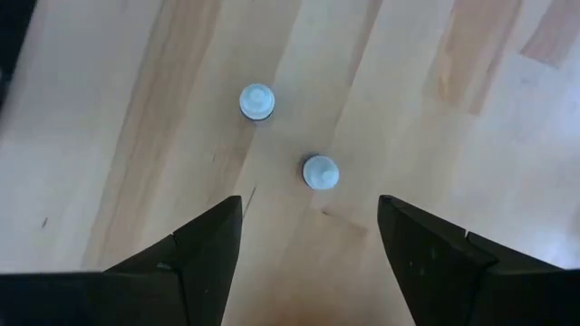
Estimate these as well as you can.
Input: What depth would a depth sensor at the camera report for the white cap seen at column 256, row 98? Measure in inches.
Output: 5
